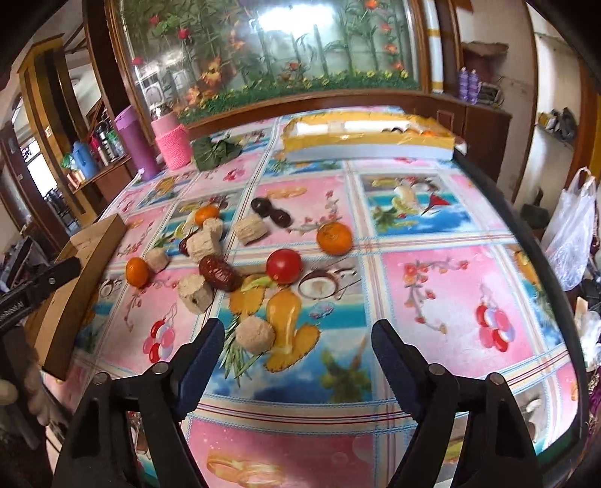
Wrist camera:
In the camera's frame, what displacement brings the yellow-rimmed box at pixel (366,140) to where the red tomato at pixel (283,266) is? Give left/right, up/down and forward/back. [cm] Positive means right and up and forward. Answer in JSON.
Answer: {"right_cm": -11.7, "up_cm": -18.7, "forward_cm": -12.4}
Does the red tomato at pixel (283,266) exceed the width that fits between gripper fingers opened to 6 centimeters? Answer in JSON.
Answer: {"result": false}
